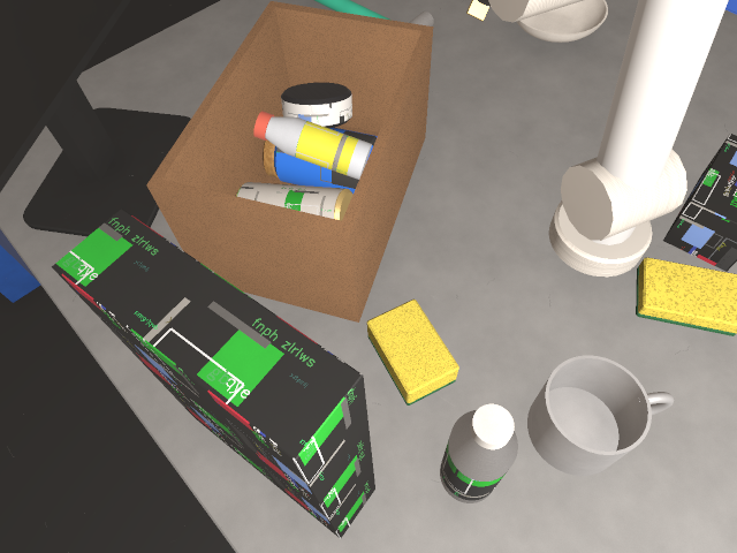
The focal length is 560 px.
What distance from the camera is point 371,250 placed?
59.8cm

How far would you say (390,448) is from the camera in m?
0.555

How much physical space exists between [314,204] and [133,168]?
0.310 m

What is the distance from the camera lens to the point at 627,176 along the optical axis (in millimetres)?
549

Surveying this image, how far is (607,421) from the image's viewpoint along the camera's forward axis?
1.832ft

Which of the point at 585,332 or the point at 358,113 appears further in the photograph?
the point at 358,113

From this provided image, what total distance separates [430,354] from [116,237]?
0.328 m

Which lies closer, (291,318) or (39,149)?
(291,318)

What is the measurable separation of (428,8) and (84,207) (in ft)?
2.054

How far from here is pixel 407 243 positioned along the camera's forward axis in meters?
0.685

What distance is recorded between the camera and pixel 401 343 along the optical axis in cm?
57.4

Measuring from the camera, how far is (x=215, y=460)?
555 millimetres

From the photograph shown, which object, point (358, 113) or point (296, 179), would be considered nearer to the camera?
point (296, 179)

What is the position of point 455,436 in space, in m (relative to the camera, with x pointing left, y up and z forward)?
(-0.069, -0.126, 0.442)

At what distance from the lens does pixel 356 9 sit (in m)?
0.901

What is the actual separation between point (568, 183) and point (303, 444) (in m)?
0.455

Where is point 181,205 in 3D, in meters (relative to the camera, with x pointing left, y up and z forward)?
(0.178, 0.068, 0.534)

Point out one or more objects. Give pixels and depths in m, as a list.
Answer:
- bowl (567, 21): 0.899 m
- sponge (412, 351): 0.569 m
- monitor (52, 91): 0.619 m
- box (233, 365): 0.295 m
